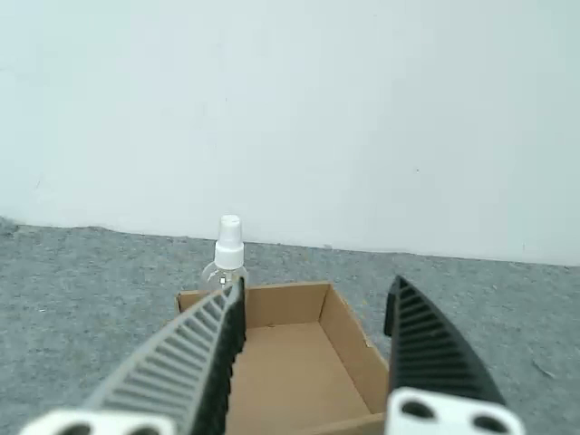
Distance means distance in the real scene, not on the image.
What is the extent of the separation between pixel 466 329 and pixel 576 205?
1.126 feet

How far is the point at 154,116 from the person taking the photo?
1.794 feet

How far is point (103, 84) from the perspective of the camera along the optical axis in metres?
0.517

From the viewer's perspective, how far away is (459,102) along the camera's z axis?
575 mm

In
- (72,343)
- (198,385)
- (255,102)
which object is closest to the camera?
(198,385)

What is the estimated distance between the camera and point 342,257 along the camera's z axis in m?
0.611

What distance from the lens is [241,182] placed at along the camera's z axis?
2.024 ft

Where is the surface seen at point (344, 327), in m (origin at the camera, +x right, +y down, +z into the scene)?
(0.058, 0.109, 0.421)

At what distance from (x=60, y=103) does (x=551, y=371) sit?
696 mm

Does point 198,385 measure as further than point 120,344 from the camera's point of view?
No

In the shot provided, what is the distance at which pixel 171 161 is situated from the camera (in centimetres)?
58.5

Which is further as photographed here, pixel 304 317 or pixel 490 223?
pixel 490 223

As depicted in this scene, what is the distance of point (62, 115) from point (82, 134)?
0.031m

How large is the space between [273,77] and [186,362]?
49.4 centimetres

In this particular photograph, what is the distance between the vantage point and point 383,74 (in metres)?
0.542

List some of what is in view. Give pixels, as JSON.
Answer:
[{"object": "cardboard box", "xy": [348, 336]}]

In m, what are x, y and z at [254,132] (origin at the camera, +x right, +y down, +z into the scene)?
(-0.049, -0.126, 0.576)

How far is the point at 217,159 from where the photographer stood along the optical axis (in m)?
0.591
